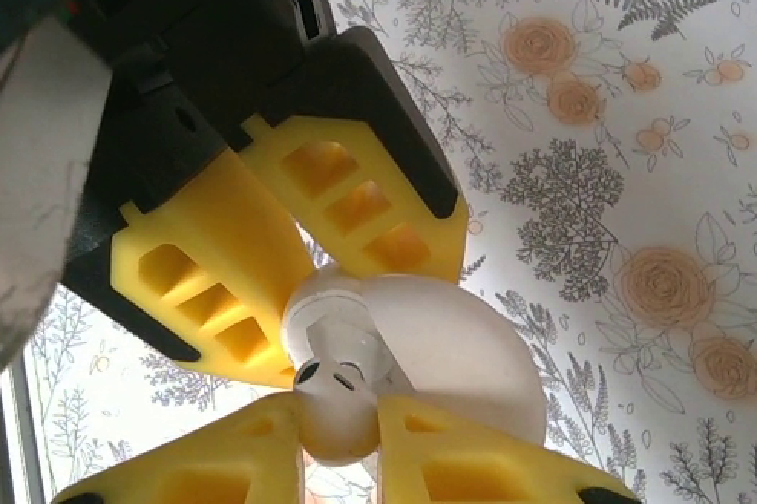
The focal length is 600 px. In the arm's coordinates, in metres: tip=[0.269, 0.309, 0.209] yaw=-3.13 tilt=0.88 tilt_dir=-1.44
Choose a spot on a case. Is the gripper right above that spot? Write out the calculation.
Case: pixel (350, 310)
Going straight down, the gripper lands at: (338, 425)
Gap right in the picture ≈ 0.001 m
Gap up in the picture ≈ 0.019 m
Picture right, in the arm's axes = (cos(yaw), sin(yaw)) = (cos(-3.13), sin(-3.13)) = (-1.000, -0.012)
Picture up, in the arm's axes = (-sin(yaw), cos(yaw)) = (0.012, -1.000)
Move = gap right × picture right + gap up × picture up = 0.001 × (-1.000, -0.012) + 0.019 × (0.012, -1.000) = (-0.001, -0.019) m
New position = tip + move = (0.269, 0.309) + (-0.001, -0.019) = (0.268, 0.290) m
Distance to move = √((-0.001)² + (-0.019)²) = 0.019 m
Lined up (within 0.02 m)? 0.019 < 0.02, so yes
